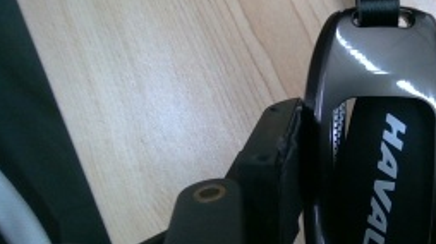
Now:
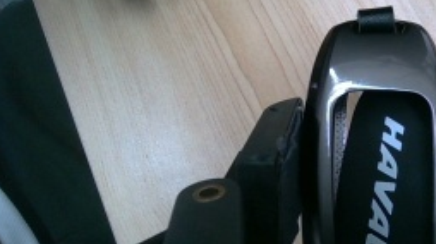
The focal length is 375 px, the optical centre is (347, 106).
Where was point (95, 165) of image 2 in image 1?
[81, 150]
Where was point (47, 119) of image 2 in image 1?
[34, 83]
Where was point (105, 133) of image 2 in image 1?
[91, 110]
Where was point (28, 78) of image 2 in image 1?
[9, 35]
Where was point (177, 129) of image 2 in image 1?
[177, 109]
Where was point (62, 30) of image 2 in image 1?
out of view
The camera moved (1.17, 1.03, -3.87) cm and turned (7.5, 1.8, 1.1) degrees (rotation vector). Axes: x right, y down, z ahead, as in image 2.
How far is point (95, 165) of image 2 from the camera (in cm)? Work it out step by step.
Match in image 1: (81, 150)
Lens distortion: small
Corrected for the turn = (81, 150) rotated by (-7.5, -1.8, -1.1) degrees = (57, 208)
Parallax in y = 208 − 165 = 43 px
Pixels from centre = 208 − 106 = 102 px
Depth = (focal length × move down − pixels from centre × move ahead) / parallax = (375 × 1.03 − 102 × (-3.87)) / 43 = (386.25 − (-394.74)) / 43 = 780.99 / 43 = 18.2 cm
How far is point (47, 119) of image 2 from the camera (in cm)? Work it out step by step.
Match in image 1: (34, 83)
Lens distortion: small
Corrected for the turn = (34, 83) rotated by (-7.5, -1.8, -1.1) degrees = (13, 139)
Parallax in x = 13 − 47 = -34 px
Pixels from centre = 13 − 347 = -334 px
Depth = (focal length × move right − pixels from centre × move ahead) / parallax = (375 × 1.17 − (-334) × (-3.87)) / (-34) = (438.75 − 1292.58) / (-34) = -853.83 / (-34) = 25.1 cm
